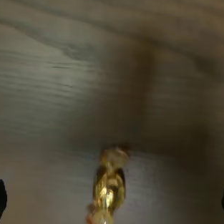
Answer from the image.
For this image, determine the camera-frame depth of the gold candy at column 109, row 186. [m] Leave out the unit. 0.146
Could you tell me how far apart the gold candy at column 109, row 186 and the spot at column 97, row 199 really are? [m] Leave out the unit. 0.013
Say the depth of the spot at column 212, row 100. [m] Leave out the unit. 0.145
